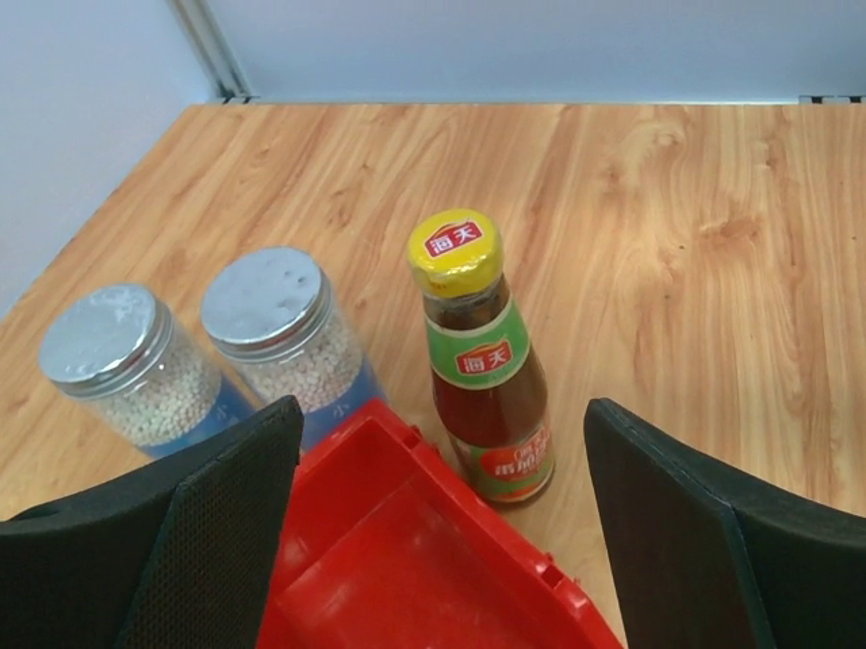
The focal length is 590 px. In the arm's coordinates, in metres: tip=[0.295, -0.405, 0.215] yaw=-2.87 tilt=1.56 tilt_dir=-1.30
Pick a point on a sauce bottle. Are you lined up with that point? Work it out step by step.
Sauce bottle: at (490, 391)
Going straight down, the gripper lands at: (509, 558)
Offset right in the image ≈ 0.001 m
Offset up in the image ≈ 0.054 m
Image right, in the arm's axes = (cos(yaw), sin(yaw)) = (cos(-2.87), sin(-2.87)) = (-0.963, -0.268)
Image up, in the arm's axes = (-sin(yaw), cos(yaw)) = (0.268, -0.963)
Move = offset right * image right + offset up * image up = 0.001 * (-0.963, -0.268) + 0.054 * (0.268, -0.963) = (0.014, -0.052) m
Target = tip + move = (0.295, -0.405) + (0.014, -0.052) = (0.309, -0.457) m
Distance to move = sqrt(0.014^2 + (-0.052)^2) = 0.054 m
Lined up (within 0.02 m)? 0.054 >= 0.02, so no
